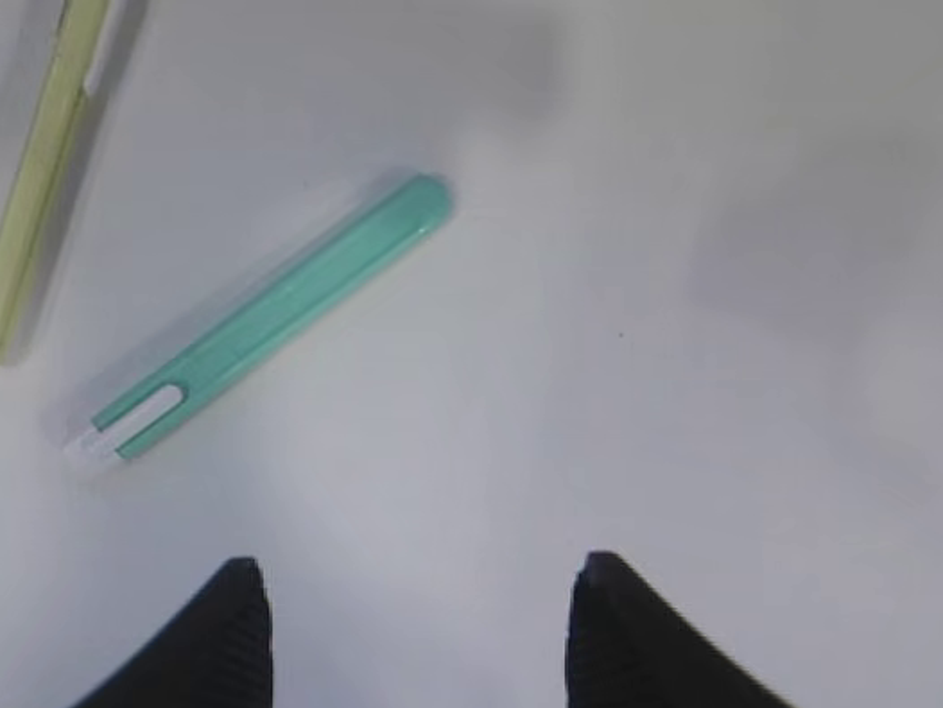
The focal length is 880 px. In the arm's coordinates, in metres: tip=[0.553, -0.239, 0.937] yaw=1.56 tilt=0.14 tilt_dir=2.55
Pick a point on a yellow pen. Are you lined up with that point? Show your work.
Yellow pen: at (33, 187)
Spot straight below the gripper: (366, 335)
Offset right in the picture ≈ -0.085 m
Offset up in the picture ≈ 0.042 m
Picture right, in the arm's axes = (cos(yaw), sin(yaw)) = (cos(1.56), sin(1.56)) = (0.011, 1.000)
Picture up, in the arm's axes = (-sin(yaw), cos(yaw)) = (-1.000, 0.011)
Move = offset right × picture right + offset up × picture up = -0.085 × (0.011, 1.000) + 0.042 × (-1.000, 0.011) = (-0.043, -0.085) m
Goal = tip + move = (0.553, -0.239) + (-0.043, -0.085) = (0.510, -0.324) m
Distance to move = √((-0.043)² + (-0.085)²) = 0.095 m
Lined up (within 0.02 m)? 0.095 ≥ 0.02, so no
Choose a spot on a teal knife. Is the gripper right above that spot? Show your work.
Teal knife: at (268, 319)
Spot straight below the gripper: (366, 335)
Offset right in the picture ≈ -0.028 m
Offset up in the picture ≈ 0.007 m
Picture right, in the arm's axes = (cos(yaw), sin(yaw)) = (cos(1.56), sin(1.56)) = (0.011, 1.000)
Picture up, in the arm's axes = (-sin(yaw), cos(yaw)) = (-1.000, 0.011)
Move = offset right × picture right + offset up × picture up = -0.028 × (0.011, 1.000) + 0.007 × (-1.000, 0.011) = (-0.007, -0.028) m
Goal = tip + move = (0.553, -0.239) + (-0.007, -0.028) = (0.546, -0.267) m
Distance to move = √((-0.007)² + (-0.028)²) = 0.029 m
Lined up (within 0.02 m)? 0.029 ≥ 0.02, so no
